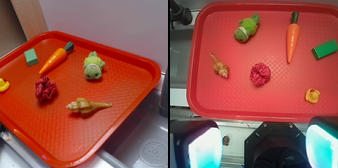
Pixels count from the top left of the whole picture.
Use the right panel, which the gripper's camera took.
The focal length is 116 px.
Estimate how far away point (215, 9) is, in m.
0.29
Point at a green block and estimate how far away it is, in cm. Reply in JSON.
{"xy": [324, 48], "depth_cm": 26.3}
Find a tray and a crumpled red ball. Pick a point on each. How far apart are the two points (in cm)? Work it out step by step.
Tray: pixel (269, 102), depth ≈ 26.5 cm
Crumpled red ball: pixel (260, 74), depth ≈ 24.6 cm
Offset across the image ≈ 6.5 cm
Depth offset = 26.5 − 24.6 = 1.9 cm
Straight-line distance = √(offset across the image² + depth offset²) = √(6.5² + 1.9²) = 6.8 cm
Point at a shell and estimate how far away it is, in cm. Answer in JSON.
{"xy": [219, 65], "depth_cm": 26.3}
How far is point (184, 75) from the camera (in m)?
0.30
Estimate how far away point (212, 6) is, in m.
0.28
